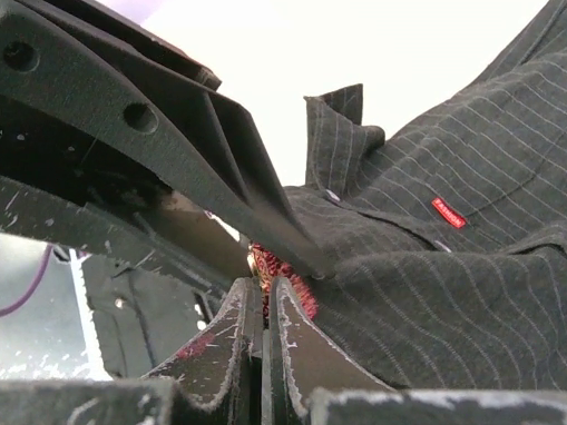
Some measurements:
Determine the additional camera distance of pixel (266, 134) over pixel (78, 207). About 13.4 inches.
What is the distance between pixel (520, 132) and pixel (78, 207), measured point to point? About 11.1 inches.
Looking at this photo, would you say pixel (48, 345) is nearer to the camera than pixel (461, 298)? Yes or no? No.
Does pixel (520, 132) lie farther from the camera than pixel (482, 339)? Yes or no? Yes.
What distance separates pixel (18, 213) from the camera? About 5.5 inches.
